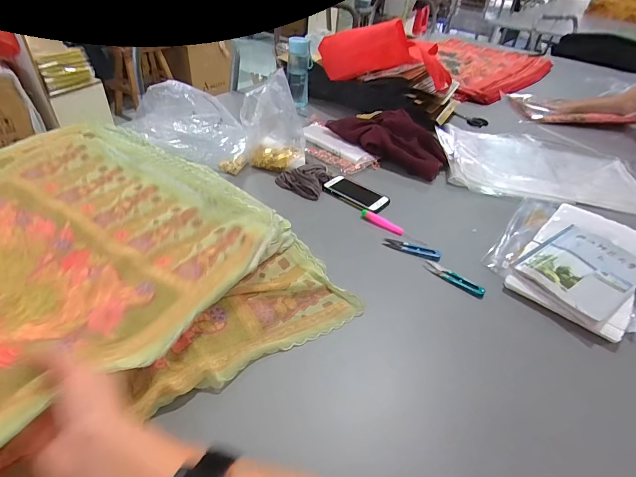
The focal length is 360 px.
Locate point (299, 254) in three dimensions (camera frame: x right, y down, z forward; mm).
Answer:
(-30, 26, 589)

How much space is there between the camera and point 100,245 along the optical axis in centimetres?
53.8

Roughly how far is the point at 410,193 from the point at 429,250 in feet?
0.74

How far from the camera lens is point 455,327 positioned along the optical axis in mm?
588

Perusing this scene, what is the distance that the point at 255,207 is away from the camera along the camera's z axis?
1.973 ft

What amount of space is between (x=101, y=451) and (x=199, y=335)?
0.618ft

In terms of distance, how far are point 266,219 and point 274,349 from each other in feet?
0.68

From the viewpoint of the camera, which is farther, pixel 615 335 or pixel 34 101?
pixel 34 101

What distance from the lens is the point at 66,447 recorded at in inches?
11.03

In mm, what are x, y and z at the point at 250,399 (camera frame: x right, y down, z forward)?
(-126, 304, 681)

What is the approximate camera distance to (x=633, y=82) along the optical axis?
137.2 centimetres

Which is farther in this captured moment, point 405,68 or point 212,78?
point 212,78

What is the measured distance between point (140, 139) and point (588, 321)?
0.86 metres

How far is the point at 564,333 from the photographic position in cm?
53.1

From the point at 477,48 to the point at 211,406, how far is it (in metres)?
1.90

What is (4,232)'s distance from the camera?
1.777ft

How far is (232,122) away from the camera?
0.85 m

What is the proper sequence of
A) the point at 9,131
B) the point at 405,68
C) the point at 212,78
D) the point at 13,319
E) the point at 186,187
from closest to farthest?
1. the point at 13,319
2. the point at 186,187
3. the point at 405,68
4. the point at 9,131
5. the point at 212,78

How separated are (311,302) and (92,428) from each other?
1.028 feet

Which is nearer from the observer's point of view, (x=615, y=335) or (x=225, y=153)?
(x=615, y=335)

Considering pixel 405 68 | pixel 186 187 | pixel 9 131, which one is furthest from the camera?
pixel 9 131

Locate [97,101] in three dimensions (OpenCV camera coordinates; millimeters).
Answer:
(-1250, -779, 2047)

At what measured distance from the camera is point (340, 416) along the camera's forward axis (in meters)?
0.66
